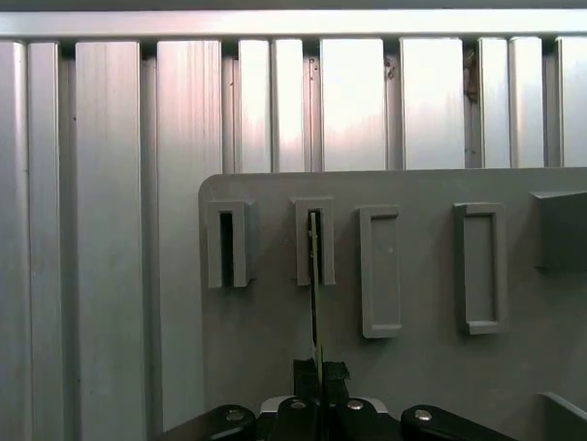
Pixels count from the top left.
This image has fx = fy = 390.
How far is the point at (111,13) from where the picture was taken (centimetres)?
approx. 18.7cm

How much distance separates the camera from the grey fixture plate at (421,380) (centimetres)?
approx. 17.7cm

Find the distance between the raised slotted pocket at (328,245) and the camera. (in centimetres)
approx. 15.7cm

How far would I have to move to get from the point at (97,203) to the grey fixture plate at (421,380) in a straight line (centimetres)?
approx. 17.5cm

The point at (309,145) — depth (centimetres)?
approx. 18.8cm

how far the point at (111,13) from the raised slotted pocket at (328,245)
(in centimetres)
approx. 15.4cm

